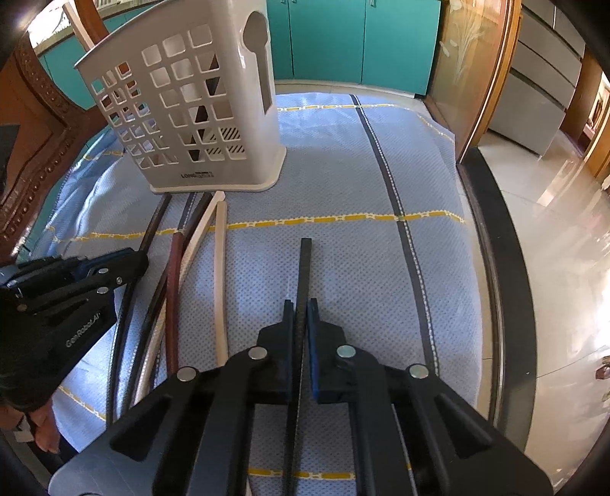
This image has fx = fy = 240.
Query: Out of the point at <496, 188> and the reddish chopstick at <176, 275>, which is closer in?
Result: the reddish chopstick at <176, 275>
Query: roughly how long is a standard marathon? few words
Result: About 42.2 km
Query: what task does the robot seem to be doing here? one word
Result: Sorting
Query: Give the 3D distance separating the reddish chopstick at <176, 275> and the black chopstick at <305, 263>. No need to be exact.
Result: approx. 9cm
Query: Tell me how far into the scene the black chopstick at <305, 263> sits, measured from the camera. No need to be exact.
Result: approx. 14cm
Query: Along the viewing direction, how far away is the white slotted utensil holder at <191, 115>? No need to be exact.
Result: approx. 12cm
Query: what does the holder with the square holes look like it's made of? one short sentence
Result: It looks like it's made of plastic.
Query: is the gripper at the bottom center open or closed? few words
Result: Nearly closed, around a dark stick
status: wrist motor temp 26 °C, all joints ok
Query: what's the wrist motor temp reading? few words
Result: 26 °C
